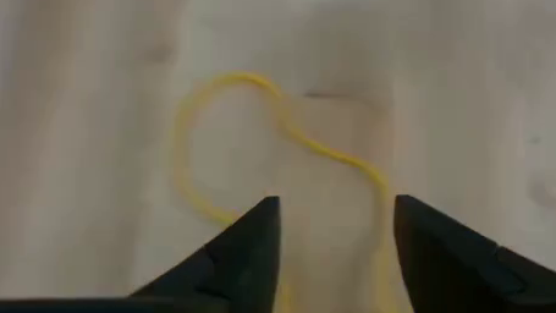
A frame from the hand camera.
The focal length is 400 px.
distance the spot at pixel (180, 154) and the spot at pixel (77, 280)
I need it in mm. 64 mm.
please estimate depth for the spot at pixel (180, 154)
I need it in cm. 17.4 cm.
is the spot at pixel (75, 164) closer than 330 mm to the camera Yes.
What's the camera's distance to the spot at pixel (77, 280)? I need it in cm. 16.4 cm.
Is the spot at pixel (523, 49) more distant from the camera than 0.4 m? No.
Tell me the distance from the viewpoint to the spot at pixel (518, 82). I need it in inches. 6.5 in.
